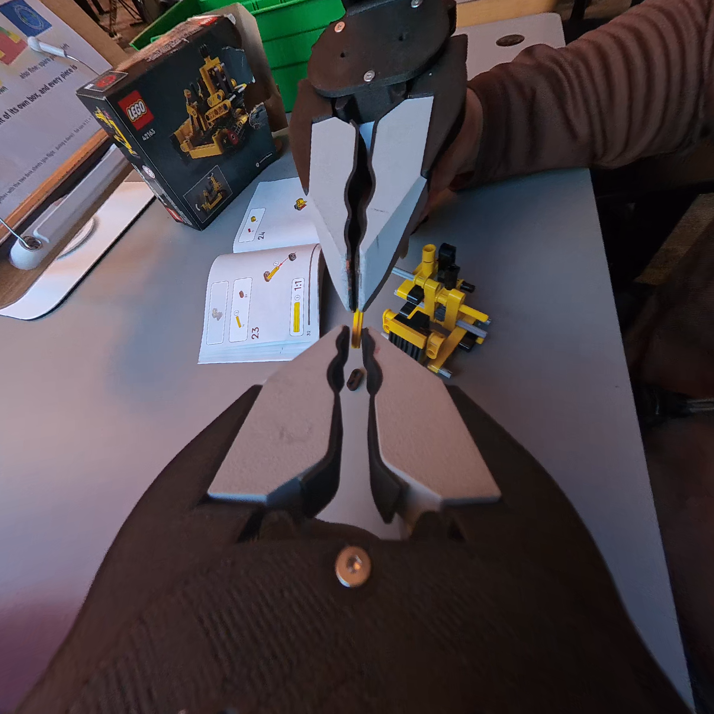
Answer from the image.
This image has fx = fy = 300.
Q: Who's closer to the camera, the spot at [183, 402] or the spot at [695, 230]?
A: Looking at the spot at [183, 402] and the spot at [695, 230], the camera sits closer to the spot at [183, 402].
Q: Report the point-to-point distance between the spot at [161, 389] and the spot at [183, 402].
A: distance from the spot at [161, 389] to the spot at [183, 402] is roughly 2.6 centimeters
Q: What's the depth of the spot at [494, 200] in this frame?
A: Measured from the camera, the spot at [494, 200] is 26.6 centimeters away.
